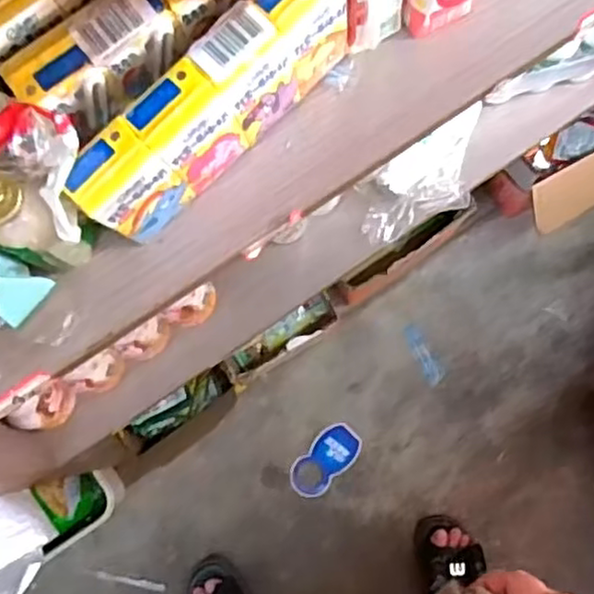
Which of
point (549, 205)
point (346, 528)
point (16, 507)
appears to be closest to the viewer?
point (16, 507)

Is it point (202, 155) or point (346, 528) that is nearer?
point (202, 155)

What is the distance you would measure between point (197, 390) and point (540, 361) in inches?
22.28

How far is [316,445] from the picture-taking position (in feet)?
3.701

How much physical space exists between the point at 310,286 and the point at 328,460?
433mm

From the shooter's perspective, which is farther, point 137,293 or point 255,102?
point 137,293

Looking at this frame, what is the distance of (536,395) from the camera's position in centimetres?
113.6

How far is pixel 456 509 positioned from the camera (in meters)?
1.105

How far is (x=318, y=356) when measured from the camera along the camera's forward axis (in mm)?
1147

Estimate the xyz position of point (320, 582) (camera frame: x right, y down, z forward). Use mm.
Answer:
(38, 454, 1098)

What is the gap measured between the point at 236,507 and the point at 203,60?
0.868 meters

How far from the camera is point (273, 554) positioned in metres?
1.107

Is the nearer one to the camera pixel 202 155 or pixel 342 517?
pixel 202 155

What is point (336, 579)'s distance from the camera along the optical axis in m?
1.098

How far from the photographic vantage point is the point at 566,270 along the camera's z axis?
44.90 inches

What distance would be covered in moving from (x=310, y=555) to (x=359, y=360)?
32.0 cm

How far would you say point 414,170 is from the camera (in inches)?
30.09

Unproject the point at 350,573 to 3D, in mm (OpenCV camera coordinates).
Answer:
(86, 442, 1099)

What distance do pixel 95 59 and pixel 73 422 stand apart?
1.552 feet

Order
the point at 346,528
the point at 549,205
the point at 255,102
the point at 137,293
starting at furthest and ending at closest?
the point at 346,528
the point at 549,205
the point at 137,293
the point at 255,102

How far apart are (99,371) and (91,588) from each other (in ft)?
1.920

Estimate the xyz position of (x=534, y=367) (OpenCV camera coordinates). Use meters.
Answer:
(0.402, 0.120, 1.143)

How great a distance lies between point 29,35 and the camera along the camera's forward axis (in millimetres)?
413
